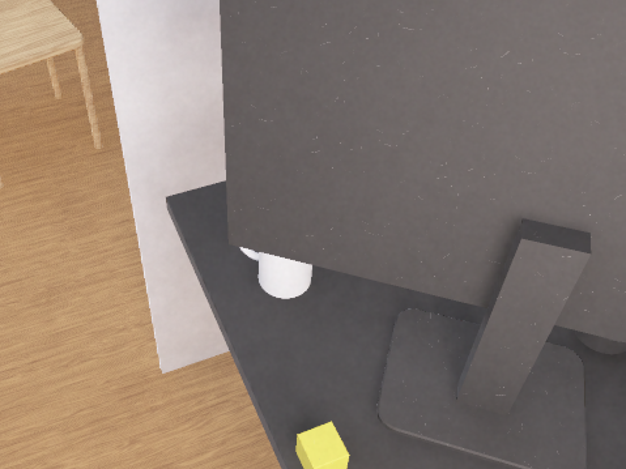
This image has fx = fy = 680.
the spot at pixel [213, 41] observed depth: 1.179 metres
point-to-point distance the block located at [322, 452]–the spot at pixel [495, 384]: 0.198 metres
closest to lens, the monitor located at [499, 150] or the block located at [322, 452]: the monitor
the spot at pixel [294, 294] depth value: 0.887 metres
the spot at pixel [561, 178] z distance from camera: 0.577 metres
